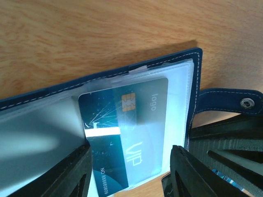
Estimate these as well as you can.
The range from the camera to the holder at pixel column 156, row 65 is 97 mm.
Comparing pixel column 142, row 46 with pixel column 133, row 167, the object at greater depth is pixel column 133, row 167.
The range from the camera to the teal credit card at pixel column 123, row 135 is 102 mm.
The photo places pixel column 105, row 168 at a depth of 106 mm.
